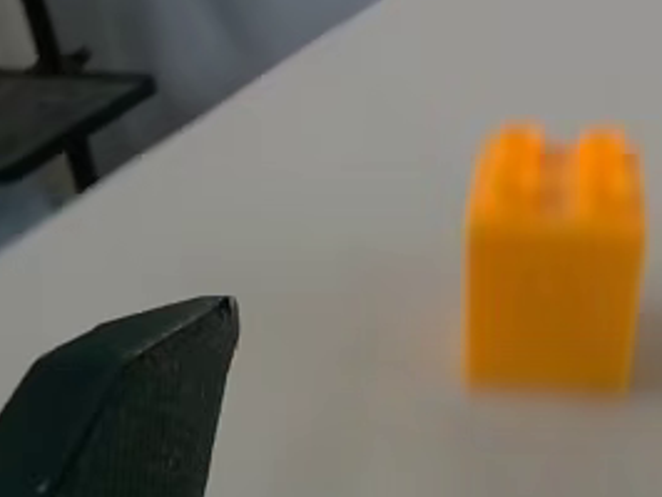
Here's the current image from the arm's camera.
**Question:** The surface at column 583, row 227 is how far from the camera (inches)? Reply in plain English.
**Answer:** The surface at column 583, row 227 is at a depth of 6.5 inches.

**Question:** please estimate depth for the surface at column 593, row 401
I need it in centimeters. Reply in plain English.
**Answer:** The camera is separated from the surface at column 593, row 401 by 17.2 centimeters.

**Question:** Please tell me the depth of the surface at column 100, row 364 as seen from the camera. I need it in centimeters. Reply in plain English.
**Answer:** The depth of the surface at column 100, row 364 is 8.0 centimeters.

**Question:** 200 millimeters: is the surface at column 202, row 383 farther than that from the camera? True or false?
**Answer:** False.

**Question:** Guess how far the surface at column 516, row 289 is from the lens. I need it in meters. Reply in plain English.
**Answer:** The estimated depth of the surface at column 516, row 289 from the camera is 0.174 meters.

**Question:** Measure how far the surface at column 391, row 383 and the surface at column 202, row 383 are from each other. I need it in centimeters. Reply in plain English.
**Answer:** The surface at column 391, row 383 and the surface at column 202, row 383 are 8.7 centimeters apart.

